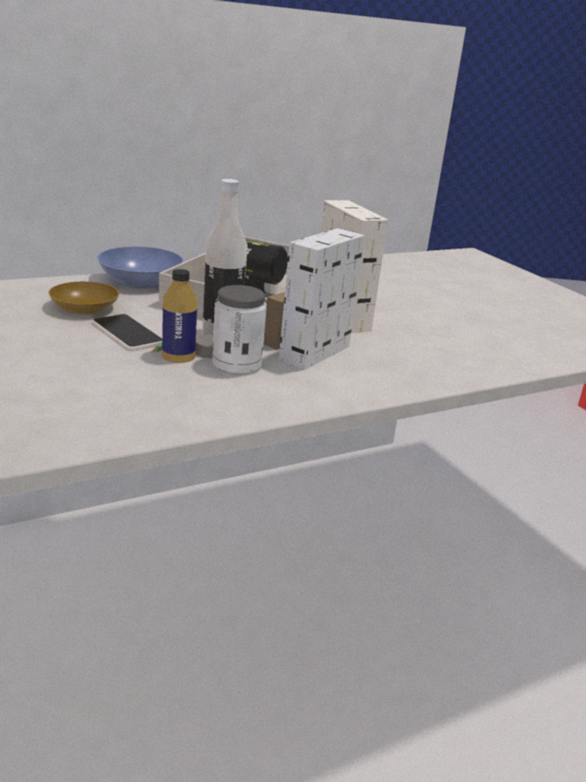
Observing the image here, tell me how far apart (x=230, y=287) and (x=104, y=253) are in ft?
1.73

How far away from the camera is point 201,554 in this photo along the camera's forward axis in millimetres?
2151

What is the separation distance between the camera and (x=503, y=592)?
212.5 cm

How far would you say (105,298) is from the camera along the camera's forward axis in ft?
5.21

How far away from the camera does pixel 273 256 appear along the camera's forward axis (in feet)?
5.34

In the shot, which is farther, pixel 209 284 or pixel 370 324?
pixel 370 324

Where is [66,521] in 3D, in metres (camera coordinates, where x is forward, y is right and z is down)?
(2.225, -0.661, 0.382)

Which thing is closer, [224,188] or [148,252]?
[224,188]

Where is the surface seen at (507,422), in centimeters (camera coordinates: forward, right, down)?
(306.1, 86.3, 12.7)

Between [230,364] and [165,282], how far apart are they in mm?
338

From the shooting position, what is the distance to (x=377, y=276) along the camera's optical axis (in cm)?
153.8

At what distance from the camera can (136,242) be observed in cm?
200.8

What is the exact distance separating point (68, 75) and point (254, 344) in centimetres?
89.6

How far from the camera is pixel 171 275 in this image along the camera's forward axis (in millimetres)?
1565

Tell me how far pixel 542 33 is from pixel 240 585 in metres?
3.77

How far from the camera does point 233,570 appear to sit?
2100 millimetres

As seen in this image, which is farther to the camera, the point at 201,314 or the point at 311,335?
the point at 201,314

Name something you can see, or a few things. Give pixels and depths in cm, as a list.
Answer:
- bowl [137,263]: 179.2 cm
